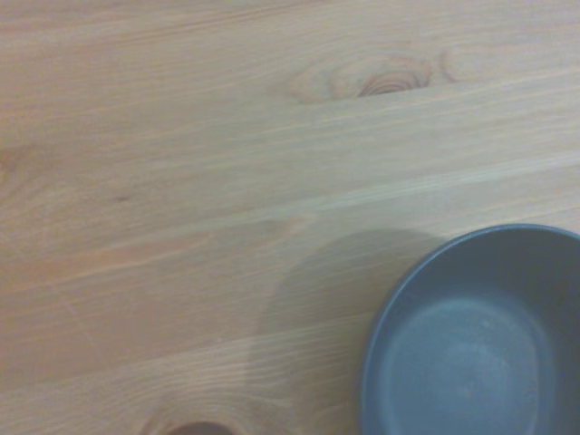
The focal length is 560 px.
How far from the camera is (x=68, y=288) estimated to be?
0.706 ft

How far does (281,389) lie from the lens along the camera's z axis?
224 mm

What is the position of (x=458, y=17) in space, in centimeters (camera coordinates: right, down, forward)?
(7.9, -9.4, 26.1)

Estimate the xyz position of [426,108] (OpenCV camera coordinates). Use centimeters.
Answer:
(6.2, -5.1, 25.2)

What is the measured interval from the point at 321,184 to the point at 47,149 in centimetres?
11.1

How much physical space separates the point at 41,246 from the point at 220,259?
0.068m

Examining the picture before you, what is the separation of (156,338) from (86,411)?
0.036 meters

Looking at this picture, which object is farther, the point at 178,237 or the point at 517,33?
the point at 517,33

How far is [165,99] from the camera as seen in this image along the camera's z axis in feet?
0.760

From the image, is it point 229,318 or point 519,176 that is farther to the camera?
point 519,176

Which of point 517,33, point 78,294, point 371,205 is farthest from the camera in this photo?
point 517,33

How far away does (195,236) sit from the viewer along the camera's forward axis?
0.742 ft

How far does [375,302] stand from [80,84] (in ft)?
0.494

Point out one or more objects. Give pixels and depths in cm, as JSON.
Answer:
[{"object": "bowl", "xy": [480, 335], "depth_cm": 23.0}]

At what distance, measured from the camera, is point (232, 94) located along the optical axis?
0.237m

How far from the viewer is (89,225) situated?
219 mm

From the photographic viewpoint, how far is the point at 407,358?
0.737 feet

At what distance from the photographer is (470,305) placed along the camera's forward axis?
231 millimetres
